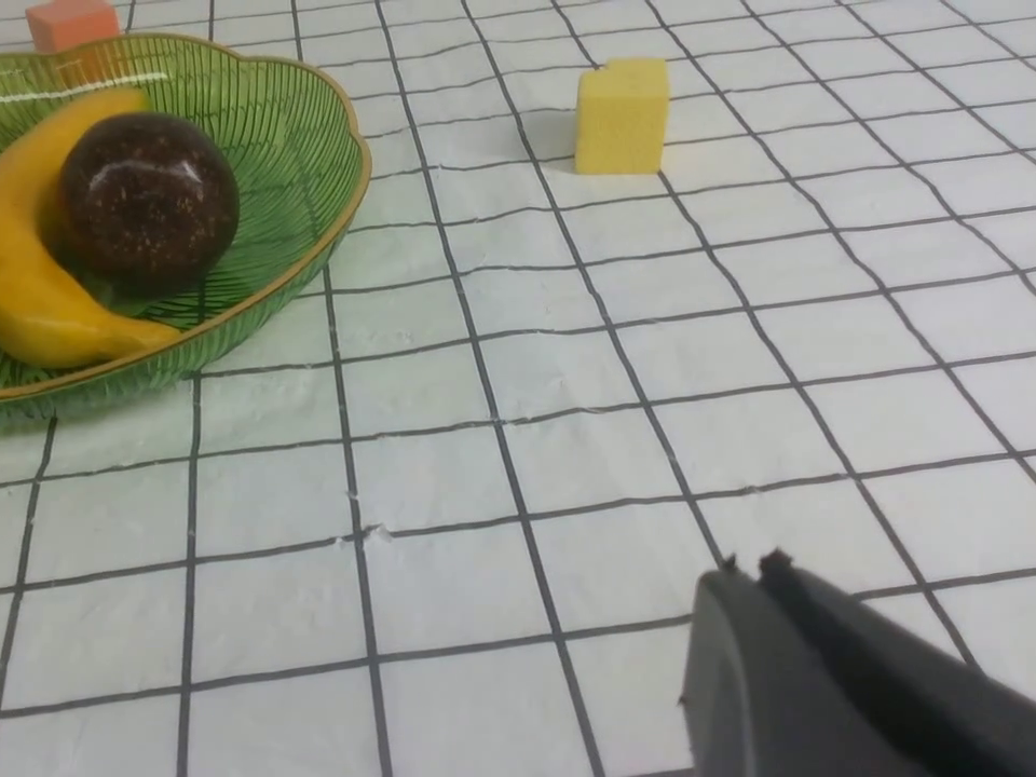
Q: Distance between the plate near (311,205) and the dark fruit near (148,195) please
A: Around 8.0 cm
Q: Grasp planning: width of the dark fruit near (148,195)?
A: Around 6.1 cm
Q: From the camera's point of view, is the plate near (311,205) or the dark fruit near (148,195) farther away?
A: The plate
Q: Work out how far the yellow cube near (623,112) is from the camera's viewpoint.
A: Around 39.0 cm
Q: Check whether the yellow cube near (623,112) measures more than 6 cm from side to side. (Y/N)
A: N
